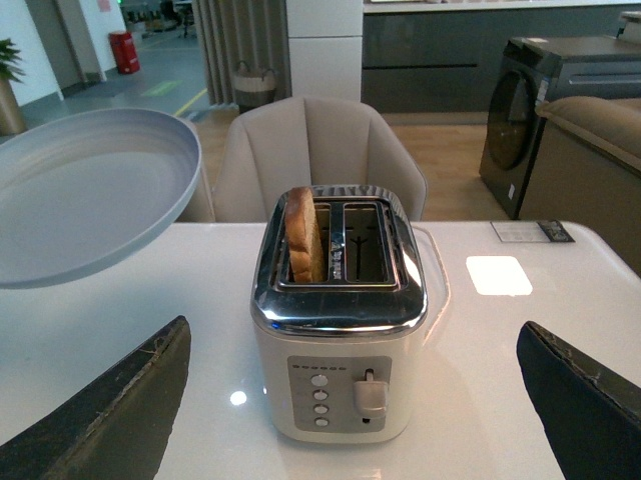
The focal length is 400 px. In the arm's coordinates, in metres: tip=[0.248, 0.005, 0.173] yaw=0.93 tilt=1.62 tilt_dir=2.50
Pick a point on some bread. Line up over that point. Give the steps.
Bread: at (303, 235)
Where the gripper would land: below the image
Offset right in the image ≈ -0.027 m
Offset up in the image ≈ 0.252 m
Image right, in the arm's axes = (cos(yaw), sin(yaw)) = (cos(0.93), sin(0.93)) = (0.598, 0.802)
Image up, in the arm's axes = (-sin(yaw), cos(yaw)) = (-0.802, 0.598)
Move = offset right × image right + offset up × image up = -0.027 × (0.598, 0.802) + 0.252 × (-0.802, 0.598) = (-0.218, 0.129) m
Target = tip + move = (0.248, 0.005) + (-0.218, 0.129) = (0.030, 0.134) m
Distance to move = √((-0.218)² + 0.129²) = 0.253 m
Lined up before the move (within 0.02 m)? 0.253 ≥ 0.02, so no
